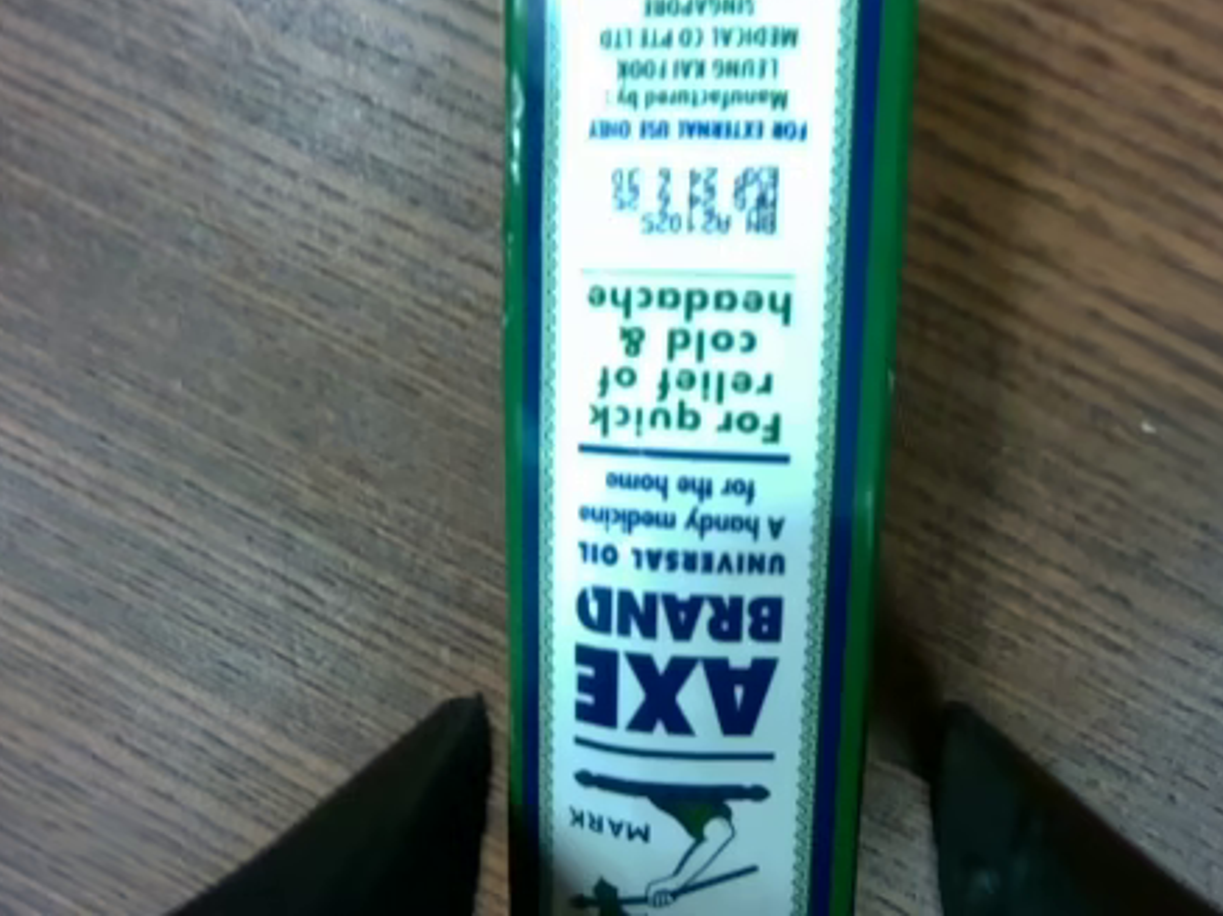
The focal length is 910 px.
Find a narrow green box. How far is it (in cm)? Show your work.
Location: (713, 23)
Endpoints: (509, 413), (886, 413)
Apparent size = 886 - 509 = 377 px
Physical size: about 2.8 cm
Distance = focal length * physical size / apparent size = 910 * 2.8 / 377 = 6.8 cm
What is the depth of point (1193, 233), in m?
0.090
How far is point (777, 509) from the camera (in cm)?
6.8
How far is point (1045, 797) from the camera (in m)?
0.071
